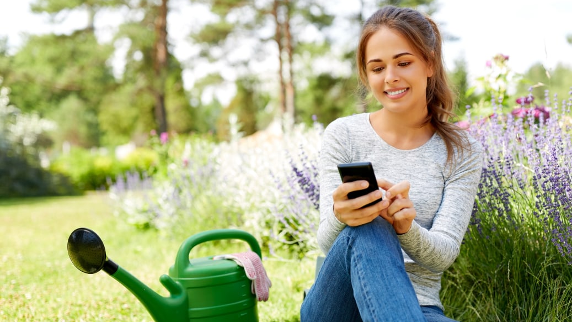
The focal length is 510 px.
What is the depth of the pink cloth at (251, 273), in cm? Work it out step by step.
Opposite edges: (217, 255), (266, 301)
Real span ~ 27.6 cm
Span in the image = sqrt((266 - 217)**2 + (301 - 255)**2) = 67 px
Depth = focal length * real span / span in the image = 510 * 27.6 / 67 = 210.1 cm
